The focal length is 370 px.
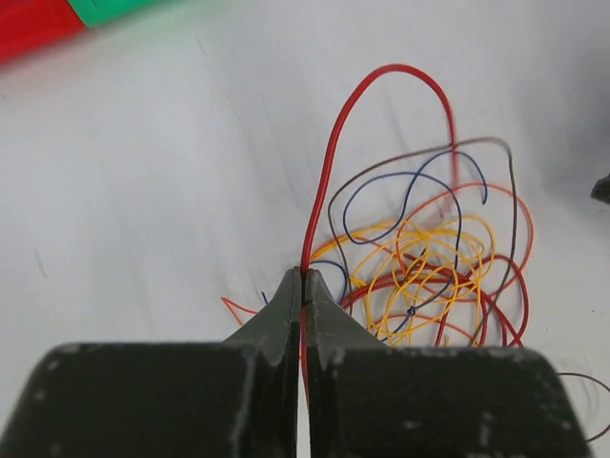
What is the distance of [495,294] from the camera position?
0.304 m

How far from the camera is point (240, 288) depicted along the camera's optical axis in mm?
309

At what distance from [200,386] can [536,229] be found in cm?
33.7

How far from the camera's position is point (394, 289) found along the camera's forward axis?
0.997ft

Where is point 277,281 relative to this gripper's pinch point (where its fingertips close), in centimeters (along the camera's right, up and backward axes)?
(-2.3, -2.3, -15.8)

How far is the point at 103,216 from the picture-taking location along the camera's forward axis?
0.312m

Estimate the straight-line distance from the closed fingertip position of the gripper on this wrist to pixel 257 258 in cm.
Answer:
16.5

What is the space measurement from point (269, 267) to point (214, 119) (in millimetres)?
132

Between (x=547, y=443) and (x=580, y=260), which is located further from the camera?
(x=580, y=260)

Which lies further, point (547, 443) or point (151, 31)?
point (151, 31)

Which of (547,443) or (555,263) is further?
(555,263)

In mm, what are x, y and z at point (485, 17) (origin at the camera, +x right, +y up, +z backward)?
(148, 179, -308)

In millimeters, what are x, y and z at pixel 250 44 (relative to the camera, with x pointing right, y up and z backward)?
(-49, 158, -312)

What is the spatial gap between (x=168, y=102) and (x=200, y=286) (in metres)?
0.157

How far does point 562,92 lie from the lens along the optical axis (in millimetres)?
306

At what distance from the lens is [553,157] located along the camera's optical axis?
30.6cm

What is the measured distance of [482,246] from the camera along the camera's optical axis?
305 mm

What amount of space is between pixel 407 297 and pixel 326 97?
177 millimetres

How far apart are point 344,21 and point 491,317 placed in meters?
0.274

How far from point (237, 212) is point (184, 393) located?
0.284 metres

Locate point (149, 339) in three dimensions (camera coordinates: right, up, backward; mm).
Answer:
(-133, -90, -310)

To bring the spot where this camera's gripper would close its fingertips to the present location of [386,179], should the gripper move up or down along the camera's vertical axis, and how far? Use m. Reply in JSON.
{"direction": "up", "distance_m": 0.061}

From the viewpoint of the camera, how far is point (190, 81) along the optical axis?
1.026ft

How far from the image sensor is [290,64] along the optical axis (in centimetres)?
31.1

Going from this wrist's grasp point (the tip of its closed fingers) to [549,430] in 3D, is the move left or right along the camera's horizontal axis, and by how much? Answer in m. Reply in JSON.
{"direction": "right", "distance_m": 0.021}
